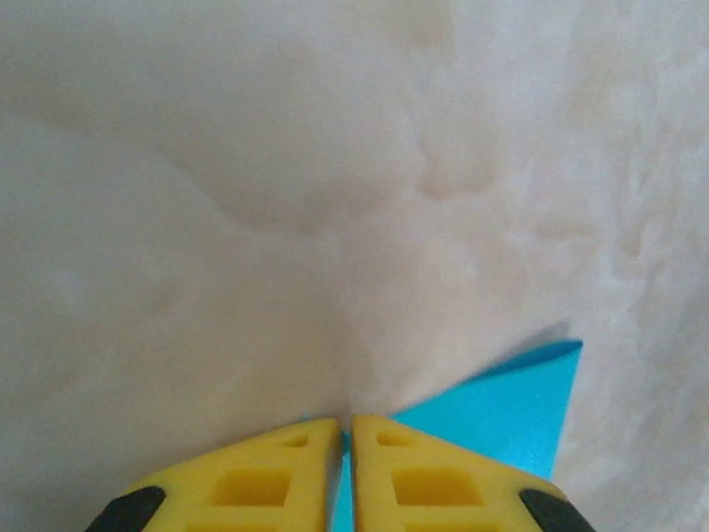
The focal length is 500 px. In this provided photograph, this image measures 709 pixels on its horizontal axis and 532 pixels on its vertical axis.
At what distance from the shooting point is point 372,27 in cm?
7.0

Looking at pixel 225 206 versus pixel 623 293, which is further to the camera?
pixel 623 293

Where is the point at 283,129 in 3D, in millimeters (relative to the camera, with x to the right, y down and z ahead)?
(-10, -19, 67)

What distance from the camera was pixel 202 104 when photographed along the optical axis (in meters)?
0.060

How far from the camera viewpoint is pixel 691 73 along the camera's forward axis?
12.4 centimetres

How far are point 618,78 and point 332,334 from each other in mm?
83

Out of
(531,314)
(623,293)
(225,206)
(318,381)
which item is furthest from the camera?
(623,293)

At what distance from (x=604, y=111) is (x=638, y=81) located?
0.50 inches

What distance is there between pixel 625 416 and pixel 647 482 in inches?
2.50

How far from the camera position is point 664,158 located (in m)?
0.130

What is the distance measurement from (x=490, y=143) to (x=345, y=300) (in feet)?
0.129

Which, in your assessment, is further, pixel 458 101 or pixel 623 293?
pixel 623 293

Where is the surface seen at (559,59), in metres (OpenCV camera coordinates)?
(0.039, -0.039, 0.094)

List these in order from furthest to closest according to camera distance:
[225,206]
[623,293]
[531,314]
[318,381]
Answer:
[623,293] → [531,314] → [318,381] → [225,206]

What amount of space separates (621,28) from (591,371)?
9.2 cm

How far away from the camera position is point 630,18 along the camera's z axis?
0.336 ft

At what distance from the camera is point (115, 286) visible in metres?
0.062

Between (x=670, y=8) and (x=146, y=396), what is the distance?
0.130 meters

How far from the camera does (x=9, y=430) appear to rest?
0.060 meters

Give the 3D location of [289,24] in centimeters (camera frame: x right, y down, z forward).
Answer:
(-0.8, -3.1, 6.3)

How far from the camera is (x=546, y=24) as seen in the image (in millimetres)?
89

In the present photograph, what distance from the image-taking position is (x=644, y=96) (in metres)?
0.115

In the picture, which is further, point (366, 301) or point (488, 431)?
point (488, 431)
